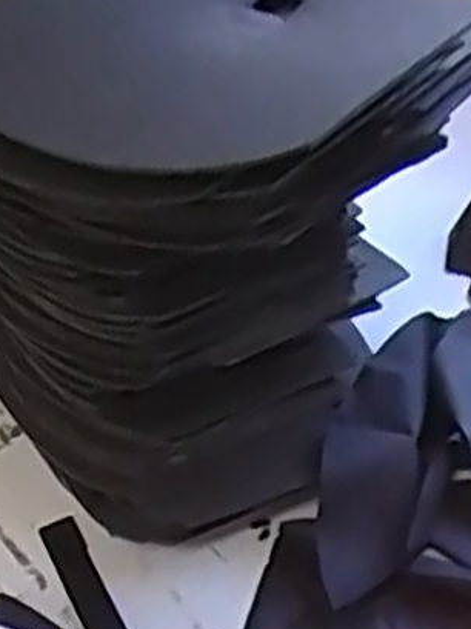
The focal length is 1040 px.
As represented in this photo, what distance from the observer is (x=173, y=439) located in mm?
595

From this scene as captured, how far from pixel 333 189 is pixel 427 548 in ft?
0.704

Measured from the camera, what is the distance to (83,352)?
23.02 inches

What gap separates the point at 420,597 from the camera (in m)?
0.544

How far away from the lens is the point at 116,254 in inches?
20.14

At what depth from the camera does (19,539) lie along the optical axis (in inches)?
24.04

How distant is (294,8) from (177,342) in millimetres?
179

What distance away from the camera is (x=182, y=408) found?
1.942 ft

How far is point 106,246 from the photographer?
1.677ft

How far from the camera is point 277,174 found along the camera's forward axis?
1.476 ft

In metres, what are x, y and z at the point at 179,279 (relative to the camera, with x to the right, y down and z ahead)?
(-0.027, -0.017, 0.511)

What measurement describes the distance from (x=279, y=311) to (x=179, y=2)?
173 mm

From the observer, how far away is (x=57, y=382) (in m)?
0.627

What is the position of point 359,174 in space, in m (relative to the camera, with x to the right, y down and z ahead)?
(0.059, -0.066, 0.498)

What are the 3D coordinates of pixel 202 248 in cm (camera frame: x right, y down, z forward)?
(-1.5, -3.1, 49.1)
